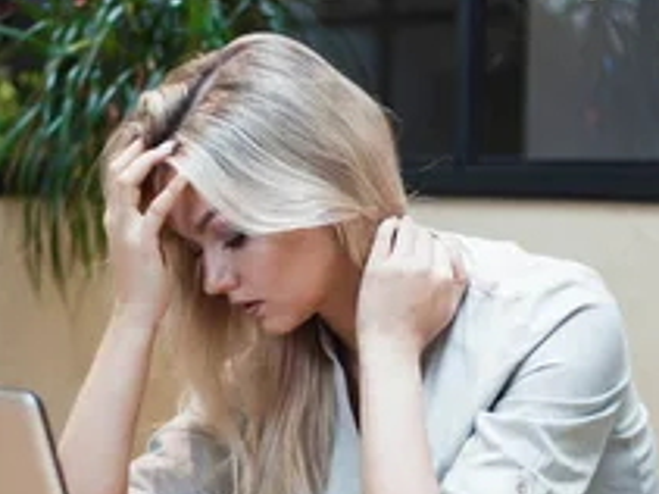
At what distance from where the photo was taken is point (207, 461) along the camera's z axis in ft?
5.59

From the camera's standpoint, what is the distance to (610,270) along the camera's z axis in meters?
2.94

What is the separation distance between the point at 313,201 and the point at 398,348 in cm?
16

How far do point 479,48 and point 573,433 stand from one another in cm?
183

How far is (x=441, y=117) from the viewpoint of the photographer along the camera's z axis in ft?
14.4

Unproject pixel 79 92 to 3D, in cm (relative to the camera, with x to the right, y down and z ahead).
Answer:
(-47, -29, 311)

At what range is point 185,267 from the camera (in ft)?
5.67

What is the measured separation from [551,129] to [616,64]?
0.98ft

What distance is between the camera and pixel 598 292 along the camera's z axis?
1572mm

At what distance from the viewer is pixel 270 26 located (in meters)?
3.26

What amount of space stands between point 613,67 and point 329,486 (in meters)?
2.72

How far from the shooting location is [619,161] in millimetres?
2938

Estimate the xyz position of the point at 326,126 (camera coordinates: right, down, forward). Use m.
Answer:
(0.00, -0.11, 1.56)

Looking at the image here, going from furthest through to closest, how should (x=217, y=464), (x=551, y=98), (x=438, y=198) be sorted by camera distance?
1. (x=551, y=98)
2. (x=438, y=198)
3. (x=217, y=464)

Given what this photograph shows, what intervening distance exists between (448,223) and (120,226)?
162 centimetres

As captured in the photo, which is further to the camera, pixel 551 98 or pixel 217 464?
pixel 551 98

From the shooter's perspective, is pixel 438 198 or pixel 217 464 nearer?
pixel 217 464

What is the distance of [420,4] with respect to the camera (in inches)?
172

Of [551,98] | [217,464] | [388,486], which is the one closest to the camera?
[388,486]

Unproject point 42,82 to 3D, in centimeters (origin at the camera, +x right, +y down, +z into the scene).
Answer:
(-56, -32, 316)

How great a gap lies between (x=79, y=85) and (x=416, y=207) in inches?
27.8

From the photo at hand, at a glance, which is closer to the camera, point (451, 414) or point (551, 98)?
point (451, 414)

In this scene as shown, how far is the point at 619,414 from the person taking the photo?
1.59m
